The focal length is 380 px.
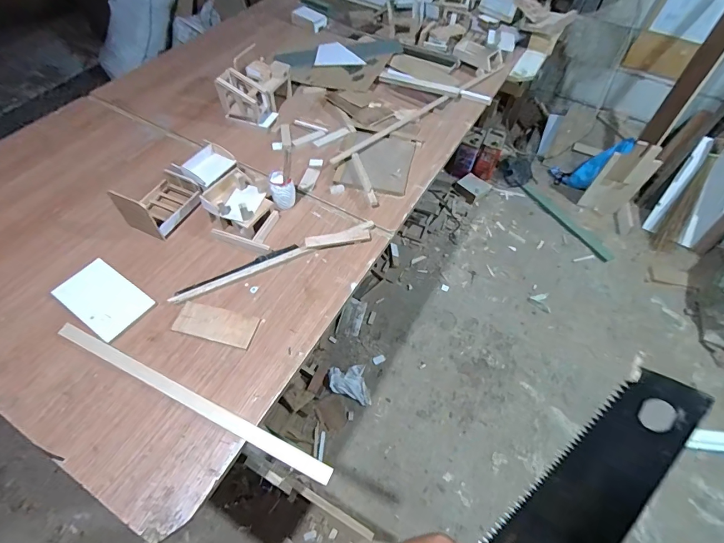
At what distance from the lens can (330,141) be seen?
3.988 ft

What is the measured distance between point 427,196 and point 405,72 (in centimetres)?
71.7

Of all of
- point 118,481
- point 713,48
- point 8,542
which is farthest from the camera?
point 713,48

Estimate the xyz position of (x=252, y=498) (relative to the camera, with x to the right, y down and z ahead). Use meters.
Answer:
(-0.360, 0.744, 1.236)

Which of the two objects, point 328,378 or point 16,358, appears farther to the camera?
point 328,378

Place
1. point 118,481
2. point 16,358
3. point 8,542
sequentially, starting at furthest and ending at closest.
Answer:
point 8,542, point 16,358, point 118,481

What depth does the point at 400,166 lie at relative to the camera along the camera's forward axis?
3.742 ft

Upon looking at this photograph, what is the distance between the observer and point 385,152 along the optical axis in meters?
1.16

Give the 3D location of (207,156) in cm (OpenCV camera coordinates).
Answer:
(-42.8, -32.0, 104.6)

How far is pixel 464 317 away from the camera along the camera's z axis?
1687 mm

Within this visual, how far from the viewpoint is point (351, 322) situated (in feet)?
5.34

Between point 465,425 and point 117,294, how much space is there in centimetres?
122.1

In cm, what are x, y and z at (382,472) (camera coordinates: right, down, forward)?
(7.2, 71.0, 133.6)

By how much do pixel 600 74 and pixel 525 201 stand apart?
2.542 ft

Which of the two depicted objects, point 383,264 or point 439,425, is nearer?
point 439,425

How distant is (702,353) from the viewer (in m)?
1.61

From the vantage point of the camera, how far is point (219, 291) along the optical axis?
87.3 centimetres

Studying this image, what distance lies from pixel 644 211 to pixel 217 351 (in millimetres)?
2234

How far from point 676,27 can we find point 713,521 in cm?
205.7

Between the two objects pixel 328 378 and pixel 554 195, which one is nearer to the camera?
pixel 328 378

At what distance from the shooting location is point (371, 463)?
134.9cm

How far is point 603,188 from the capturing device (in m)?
1.94

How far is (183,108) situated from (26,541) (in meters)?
1.45
